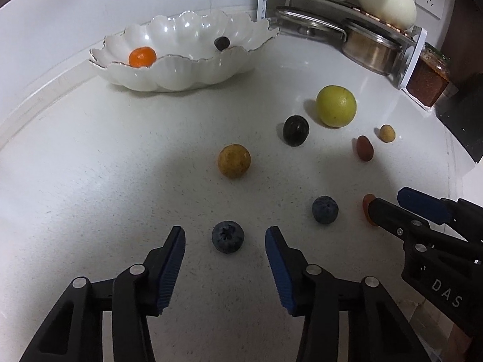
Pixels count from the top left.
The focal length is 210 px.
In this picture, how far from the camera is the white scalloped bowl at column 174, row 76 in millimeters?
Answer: The camera sees the white scalloped bowl at column 174, row 76 at a depth of 189 millimetres.
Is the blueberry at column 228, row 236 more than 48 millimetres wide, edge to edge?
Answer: No.
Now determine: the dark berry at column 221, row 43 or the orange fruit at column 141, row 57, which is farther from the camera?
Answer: Of the dark berry at column 221, row 43 and the orange fruit at column 141, row 57, the one farther from the camera is the dark berry.
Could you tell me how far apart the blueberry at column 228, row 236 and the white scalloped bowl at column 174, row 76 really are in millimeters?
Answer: Measured point to point, the blueberry at column 228, row 236 and the white scalloped bowl at column 174, row 76 are 165 millimetres apart.
